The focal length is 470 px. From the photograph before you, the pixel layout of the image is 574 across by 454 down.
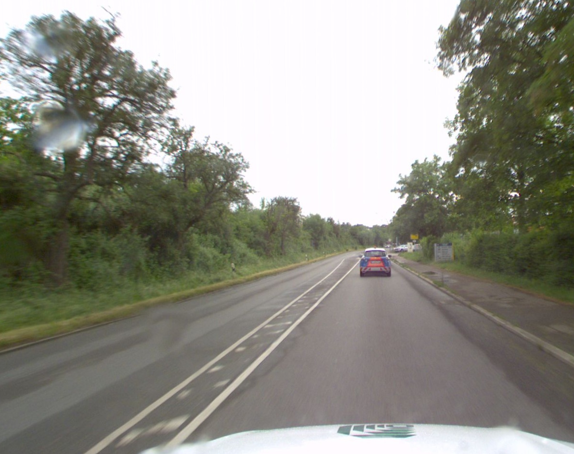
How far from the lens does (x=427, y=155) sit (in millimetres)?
45063

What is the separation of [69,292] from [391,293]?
10.4m

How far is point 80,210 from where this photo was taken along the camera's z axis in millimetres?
22626

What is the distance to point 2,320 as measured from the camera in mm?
11543

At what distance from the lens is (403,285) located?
18.3 m

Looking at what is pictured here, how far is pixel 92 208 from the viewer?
907 inches

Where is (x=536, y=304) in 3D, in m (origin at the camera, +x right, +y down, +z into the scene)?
(5.90, 1.80, 10.09)

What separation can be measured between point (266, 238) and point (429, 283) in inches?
1271

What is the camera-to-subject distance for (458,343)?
272 inches

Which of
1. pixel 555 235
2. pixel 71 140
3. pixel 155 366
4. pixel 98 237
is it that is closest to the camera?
pixel 155 366

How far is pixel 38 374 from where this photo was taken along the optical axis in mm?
7004

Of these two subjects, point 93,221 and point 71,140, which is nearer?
point 71,140

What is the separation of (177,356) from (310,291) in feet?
31.7

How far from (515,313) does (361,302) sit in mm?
4481

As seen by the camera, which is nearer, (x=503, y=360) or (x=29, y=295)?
(x=503, y=360)

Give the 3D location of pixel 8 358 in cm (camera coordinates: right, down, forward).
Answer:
(-442, 214, 850)

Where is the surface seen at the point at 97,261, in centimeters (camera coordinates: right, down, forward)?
(-726, 140, 2020)

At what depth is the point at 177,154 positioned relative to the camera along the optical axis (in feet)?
93.7

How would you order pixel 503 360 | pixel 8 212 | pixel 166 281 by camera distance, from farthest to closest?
pixel 166 281
pixel 8 212
pixel 503 360

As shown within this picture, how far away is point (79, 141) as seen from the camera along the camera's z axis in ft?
48.6

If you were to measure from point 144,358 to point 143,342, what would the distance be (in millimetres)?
1396

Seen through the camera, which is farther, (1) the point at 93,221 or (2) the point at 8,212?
(1) the point at 93,221

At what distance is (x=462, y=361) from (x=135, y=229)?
69.2 ft
